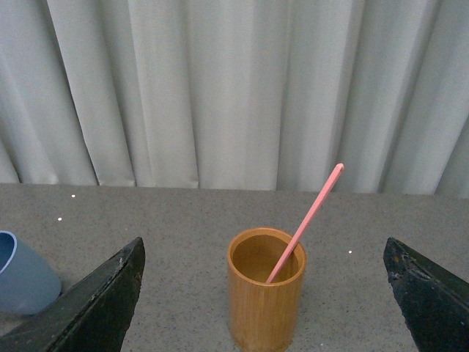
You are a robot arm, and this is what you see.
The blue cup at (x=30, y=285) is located 38.9 cm from the end effector's fingertips.
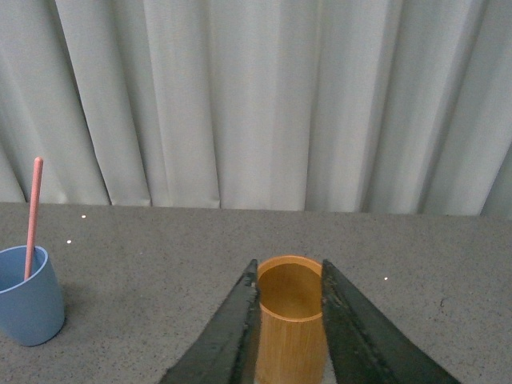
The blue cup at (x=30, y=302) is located 37.2 cm from the end effector's fingertips.
